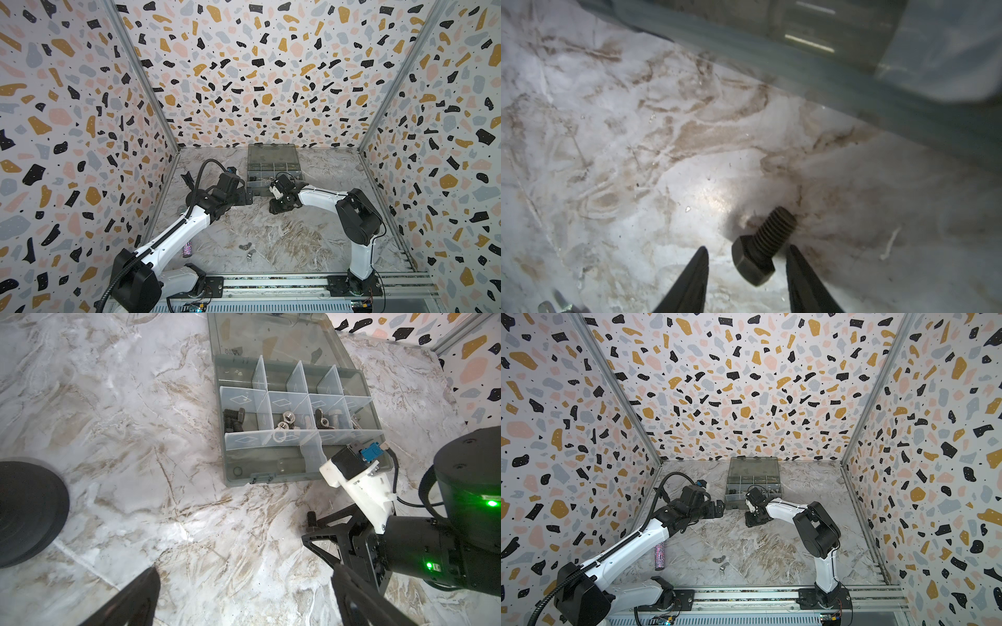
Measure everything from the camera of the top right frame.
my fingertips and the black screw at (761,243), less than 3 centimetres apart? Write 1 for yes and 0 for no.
1
